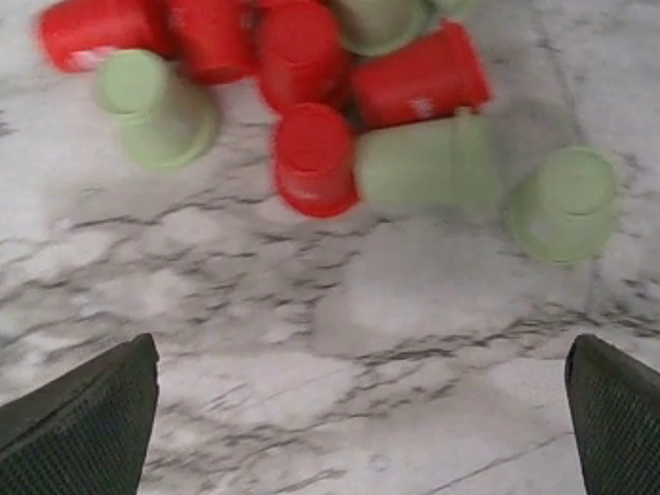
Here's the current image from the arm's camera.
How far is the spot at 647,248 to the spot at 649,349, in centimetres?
Approx. 3.6 cm
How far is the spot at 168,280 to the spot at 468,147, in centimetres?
Approx. 11.8 cm
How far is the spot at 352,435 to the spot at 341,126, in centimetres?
Approx. 10.6 cm
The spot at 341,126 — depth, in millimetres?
Approx. 239 mm
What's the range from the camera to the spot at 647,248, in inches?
Approx. 10.4 in
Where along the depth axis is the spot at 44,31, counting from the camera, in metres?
Approx. 0.277 m
